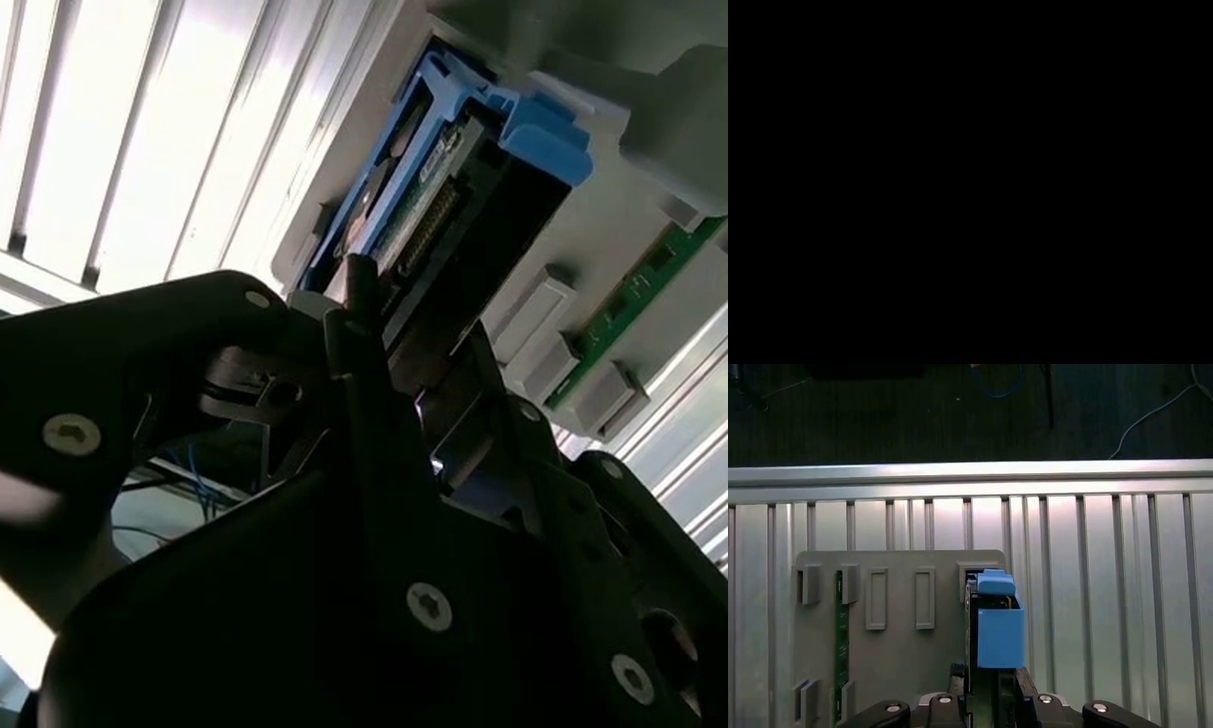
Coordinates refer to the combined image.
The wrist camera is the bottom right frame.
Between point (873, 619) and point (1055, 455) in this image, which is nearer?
point (873, 619)

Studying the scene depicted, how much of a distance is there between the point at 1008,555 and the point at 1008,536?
0.019 meters

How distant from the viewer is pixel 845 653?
0.281 m

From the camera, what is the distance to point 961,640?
0.294m

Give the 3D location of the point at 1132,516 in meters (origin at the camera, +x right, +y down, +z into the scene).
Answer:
(0.174, -0.035, 0.320)

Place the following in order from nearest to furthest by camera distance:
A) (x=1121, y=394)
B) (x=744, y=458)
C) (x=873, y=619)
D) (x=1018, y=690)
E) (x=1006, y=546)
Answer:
(x=1018, y=690), (x=873, y=619), (x=1006, y=546), (x=744, y=458), (x=1121, y=394)

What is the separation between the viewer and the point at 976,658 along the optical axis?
130 millimetres

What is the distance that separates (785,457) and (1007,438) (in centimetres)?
84.0

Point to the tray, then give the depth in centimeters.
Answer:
(898, 668), 29.0 centimeters

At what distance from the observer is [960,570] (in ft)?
0.937

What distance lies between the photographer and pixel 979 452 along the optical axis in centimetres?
114.4

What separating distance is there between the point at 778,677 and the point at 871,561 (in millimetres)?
147

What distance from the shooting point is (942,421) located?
1.143m

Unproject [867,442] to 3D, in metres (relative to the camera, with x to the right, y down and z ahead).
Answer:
(-0.390, -0.408, 1.126)

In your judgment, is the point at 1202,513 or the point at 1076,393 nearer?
the point at 1202,513

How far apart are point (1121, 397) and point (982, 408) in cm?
56.4

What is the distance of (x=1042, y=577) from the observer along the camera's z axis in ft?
1.021

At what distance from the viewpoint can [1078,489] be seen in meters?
0.315
